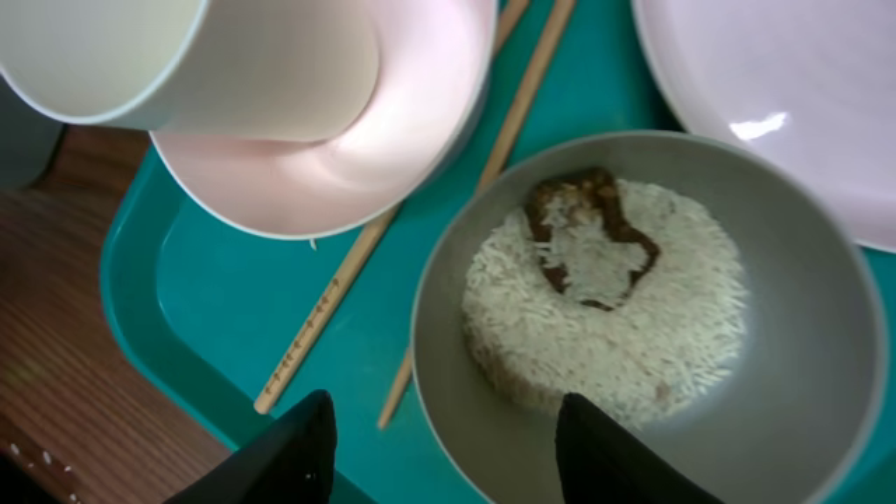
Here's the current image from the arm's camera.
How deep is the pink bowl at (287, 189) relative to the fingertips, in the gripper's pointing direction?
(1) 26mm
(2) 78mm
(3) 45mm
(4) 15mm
2
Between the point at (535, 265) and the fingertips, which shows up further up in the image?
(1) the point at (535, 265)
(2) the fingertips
1
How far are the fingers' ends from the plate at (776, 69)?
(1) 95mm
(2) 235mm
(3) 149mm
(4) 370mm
3
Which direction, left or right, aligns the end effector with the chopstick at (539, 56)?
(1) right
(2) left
1
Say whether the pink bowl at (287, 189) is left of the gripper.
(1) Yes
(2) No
1
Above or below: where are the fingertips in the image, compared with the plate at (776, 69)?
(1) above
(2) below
2
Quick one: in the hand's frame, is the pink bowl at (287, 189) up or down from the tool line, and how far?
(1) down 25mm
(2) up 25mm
2
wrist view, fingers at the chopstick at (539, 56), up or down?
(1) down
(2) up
2
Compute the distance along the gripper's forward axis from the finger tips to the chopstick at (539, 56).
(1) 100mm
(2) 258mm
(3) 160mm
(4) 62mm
1
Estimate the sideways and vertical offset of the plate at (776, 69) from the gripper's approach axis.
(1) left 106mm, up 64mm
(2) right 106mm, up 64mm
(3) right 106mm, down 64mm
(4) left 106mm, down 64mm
2
